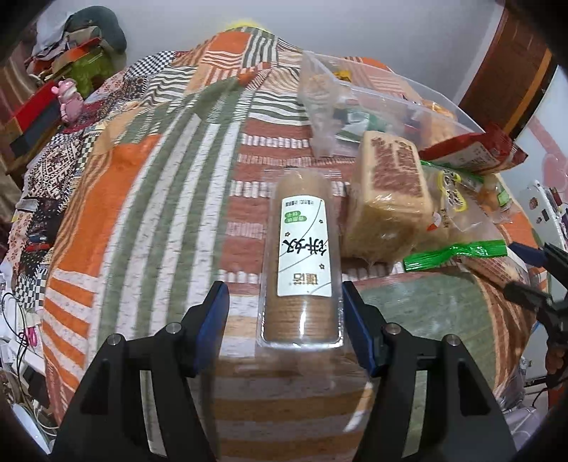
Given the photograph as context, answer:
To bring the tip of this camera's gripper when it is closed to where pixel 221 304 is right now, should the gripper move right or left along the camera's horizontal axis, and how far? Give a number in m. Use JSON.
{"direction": "left", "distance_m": 0.030}

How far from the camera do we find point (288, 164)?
0.195 meters

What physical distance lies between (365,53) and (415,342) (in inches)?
75.17

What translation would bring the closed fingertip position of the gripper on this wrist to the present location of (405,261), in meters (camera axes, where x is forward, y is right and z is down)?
(0.000, 0.082, -0.014)

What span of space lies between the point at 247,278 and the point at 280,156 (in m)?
0.123

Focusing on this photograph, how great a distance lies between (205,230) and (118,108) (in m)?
0.718

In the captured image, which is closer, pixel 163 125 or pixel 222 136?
pixel 222 136

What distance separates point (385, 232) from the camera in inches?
4.26

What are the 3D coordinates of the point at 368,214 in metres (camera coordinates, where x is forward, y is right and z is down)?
(0.104, 0.042, -0.008)

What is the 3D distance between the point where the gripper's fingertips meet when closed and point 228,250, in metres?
0.043

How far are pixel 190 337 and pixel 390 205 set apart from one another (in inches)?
4.20

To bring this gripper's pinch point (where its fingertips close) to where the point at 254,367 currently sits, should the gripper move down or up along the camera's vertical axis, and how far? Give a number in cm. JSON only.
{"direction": "down", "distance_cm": 3.8}

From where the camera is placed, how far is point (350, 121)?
16.4 cm

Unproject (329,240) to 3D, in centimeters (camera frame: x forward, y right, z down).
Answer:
(10.7, 2.2, 0.5)

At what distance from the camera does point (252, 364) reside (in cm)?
10.0

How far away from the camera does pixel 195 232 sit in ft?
0.469

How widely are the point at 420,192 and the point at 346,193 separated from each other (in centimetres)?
7.3

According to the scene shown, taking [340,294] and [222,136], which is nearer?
[340,294]

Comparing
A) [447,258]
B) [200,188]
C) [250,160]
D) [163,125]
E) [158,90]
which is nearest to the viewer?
[447,258]

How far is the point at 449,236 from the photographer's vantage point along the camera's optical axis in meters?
0.113

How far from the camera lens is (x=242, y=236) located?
5.73 inches

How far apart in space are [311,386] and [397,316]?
65 mm

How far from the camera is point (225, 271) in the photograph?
0.131 meters

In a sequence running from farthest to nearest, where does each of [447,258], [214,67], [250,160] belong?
[214,67] → [250,160] → [447,258]

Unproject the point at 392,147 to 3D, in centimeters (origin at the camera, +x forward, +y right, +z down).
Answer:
(11.9, 6.8, -5.2)

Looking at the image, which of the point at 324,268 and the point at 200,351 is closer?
the point at 200,351

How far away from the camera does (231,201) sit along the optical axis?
16.1cm
